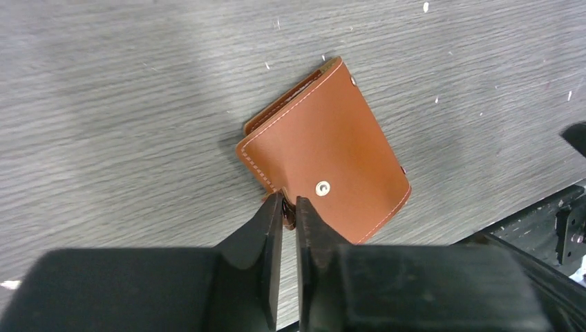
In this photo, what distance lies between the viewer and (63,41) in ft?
0.42

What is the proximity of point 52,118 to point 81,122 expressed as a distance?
0.01m

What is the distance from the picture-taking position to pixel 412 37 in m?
0.19

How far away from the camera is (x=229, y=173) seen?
17.0 cm

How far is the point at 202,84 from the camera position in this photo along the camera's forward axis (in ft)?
0.51

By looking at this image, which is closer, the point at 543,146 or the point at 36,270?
the point at 36,270

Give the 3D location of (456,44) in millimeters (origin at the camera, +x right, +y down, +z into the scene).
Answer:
(115, -86, 208)

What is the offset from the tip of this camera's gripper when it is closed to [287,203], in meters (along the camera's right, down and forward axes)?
(0.001, 0.001, 0.009)

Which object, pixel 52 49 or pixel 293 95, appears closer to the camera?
pixel 52 49

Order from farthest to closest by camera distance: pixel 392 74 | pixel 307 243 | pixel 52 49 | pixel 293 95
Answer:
pixel 392 74 → pixel 293 95 → pixel 52 49 → pixel 307 243

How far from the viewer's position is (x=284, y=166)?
0.16 m

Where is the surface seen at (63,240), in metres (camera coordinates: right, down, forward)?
(-0.114, 0.037, 0.147)

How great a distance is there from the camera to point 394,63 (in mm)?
193

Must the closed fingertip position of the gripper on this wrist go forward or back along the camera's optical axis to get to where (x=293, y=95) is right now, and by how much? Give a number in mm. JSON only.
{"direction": "forward", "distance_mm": 20}

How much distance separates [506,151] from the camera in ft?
0.84

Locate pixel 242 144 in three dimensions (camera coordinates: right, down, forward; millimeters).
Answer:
(-26, -11, 153)

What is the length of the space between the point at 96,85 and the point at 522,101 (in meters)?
0.30

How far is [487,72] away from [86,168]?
271 millimetres

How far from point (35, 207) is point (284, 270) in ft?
0.46

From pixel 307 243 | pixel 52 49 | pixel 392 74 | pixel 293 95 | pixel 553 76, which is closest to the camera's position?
pixel 307 243

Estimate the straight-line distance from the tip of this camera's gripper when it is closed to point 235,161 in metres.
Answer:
0.04

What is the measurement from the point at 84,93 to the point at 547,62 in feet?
1.09

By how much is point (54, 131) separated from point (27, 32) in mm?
41

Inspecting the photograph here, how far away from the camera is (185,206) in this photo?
16.6cm

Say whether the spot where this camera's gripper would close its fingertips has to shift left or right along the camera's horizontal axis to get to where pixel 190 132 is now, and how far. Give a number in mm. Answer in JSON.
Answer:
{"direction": "left", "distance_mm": 51}

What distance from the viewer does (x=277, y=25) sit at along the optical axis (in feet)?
0.53

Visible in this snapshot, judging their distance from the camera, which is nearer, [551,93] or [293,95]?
[293,95]
